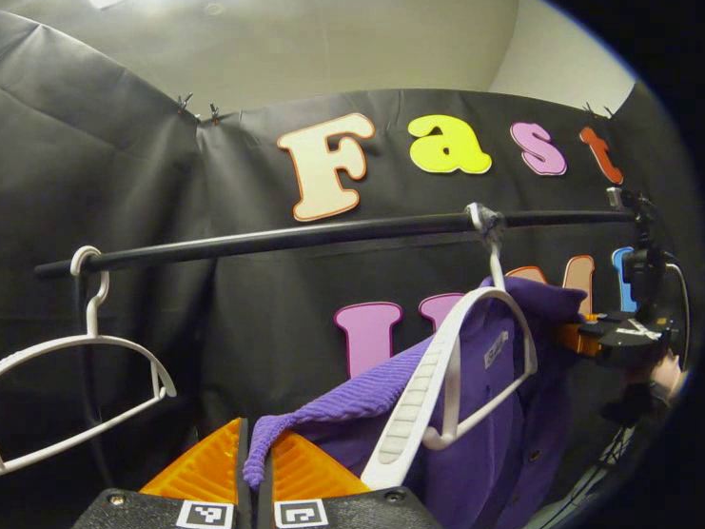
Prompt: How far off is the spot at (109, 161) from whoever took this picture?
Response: 16.2 inches.

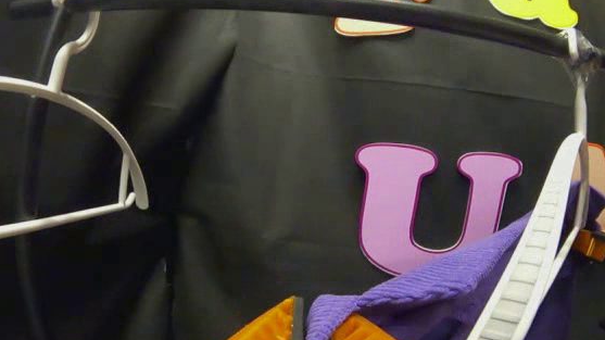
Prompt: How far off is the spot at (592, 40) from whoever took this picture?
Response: 20.7 inches.

